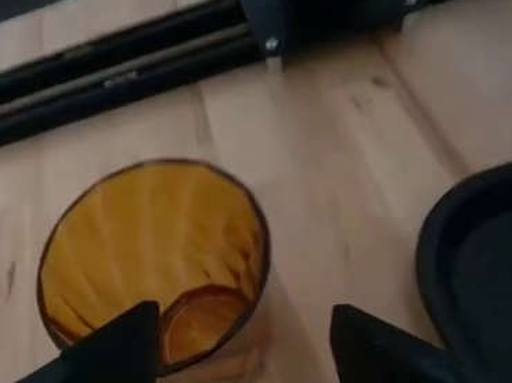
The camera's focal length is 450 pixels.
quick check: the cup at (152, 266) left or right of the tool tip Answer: From the hand's current position, the cup at (152, 266) is to the left.
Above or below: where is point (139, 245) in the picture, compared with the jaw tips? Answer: In the picture, point (139, 245) is above the jaw tips.
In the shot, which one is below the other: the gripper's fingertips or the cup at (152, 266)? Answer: The gripper's fingertips appear below the cup at (152, 266) in the shot.
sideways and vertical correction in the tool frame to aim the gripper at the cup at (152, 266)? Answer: The sideways and vertical offset from the gripper's axis to the cup at (152, 266) is 4.0 cm to the left and 2.8 cm down.
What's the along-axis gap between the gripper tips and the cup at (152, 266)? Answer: The cup at (152, 266) lies ahead of the gripper tips, along the gripper axis, by 10.9 cm.
